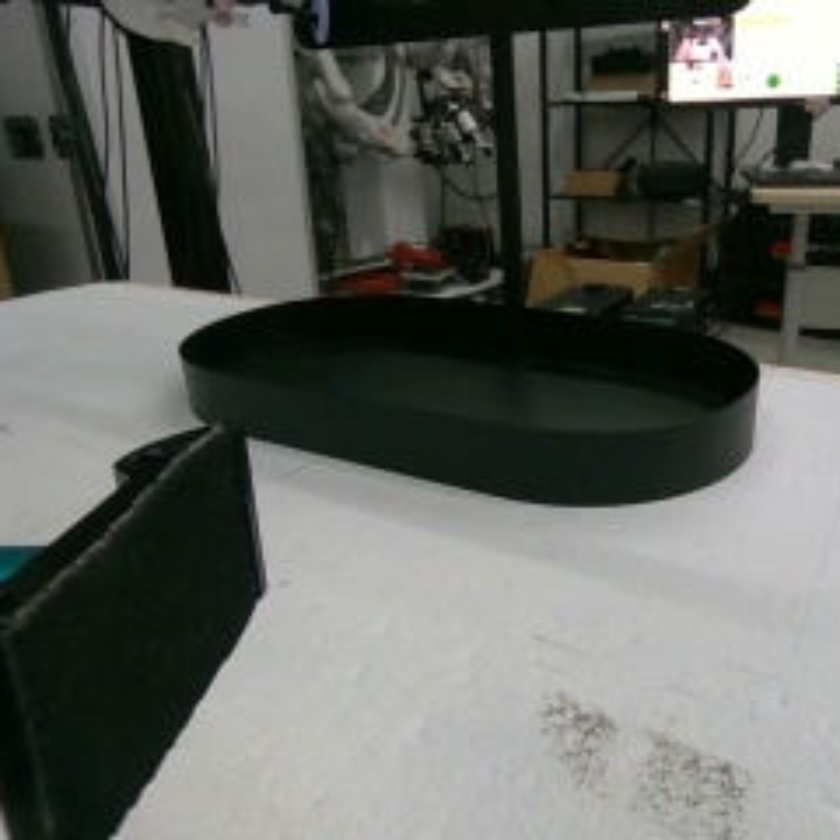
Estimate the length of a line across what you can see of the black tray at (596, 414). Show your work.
Actual size ~ 25.4 cm
Edges: (185, 364), (751, 431)
Apparent size = sqrt((751 - 185)**2 + (431 - 364)**2) = 570 px
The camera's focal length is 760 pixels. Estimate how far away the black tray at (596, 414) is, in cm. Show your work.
Depth = focal length * actual size / apparent size = 760 * 25.4 / 570 = 33.9 cm
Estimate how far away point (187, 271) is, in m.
1.43
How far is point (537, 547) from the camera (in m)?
0.26
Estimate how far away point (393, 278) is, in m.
2.85
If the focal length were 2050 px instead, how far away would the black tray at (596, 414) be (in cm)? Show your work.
Depth = focal length * actual size / apparent size = 2050 * 25.4 / 570 = 91.4 cm
